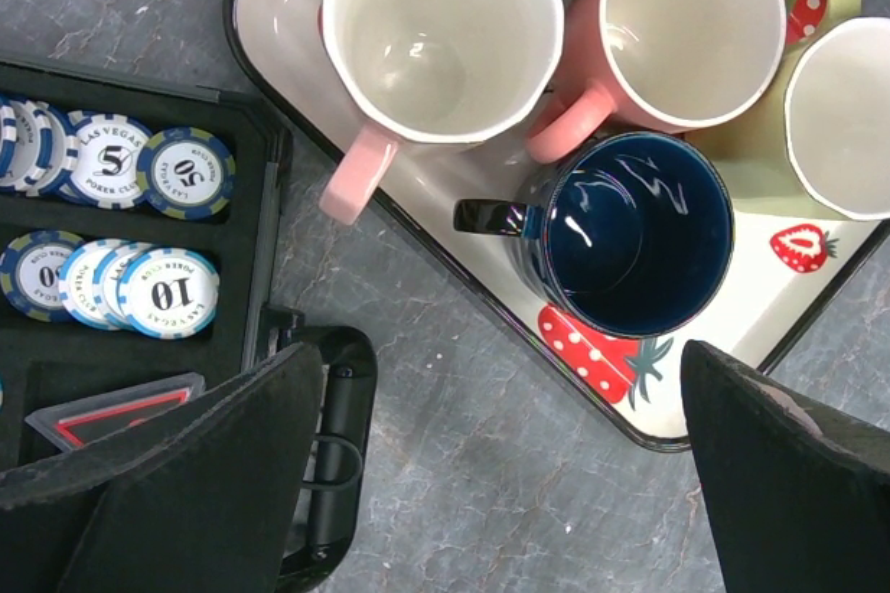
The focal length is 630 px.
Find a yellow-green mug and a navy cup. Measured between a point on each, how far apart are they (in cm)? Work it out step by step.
Yellow-green mug: at (838, 149), depth ~ 28.3 cm
Navy cup: at (616, 218), depth ~ 34.7 cm
Difference across the image ~ 9.4 cm
Depth difference = 34.7 - 28.3 = 6.4 cm
Distance = sqrt(difference across the image**2 + depth difference**2) = sqrt(9.4**2 + 6.4**2) = 11.4 cm
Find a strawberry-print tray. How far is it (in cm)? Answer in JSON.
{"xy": [799, 257], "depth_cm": 38.3}
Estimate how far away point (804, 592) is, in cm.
8.8
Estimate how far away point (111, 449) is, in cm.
8.5
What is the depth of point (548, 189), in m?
0.262
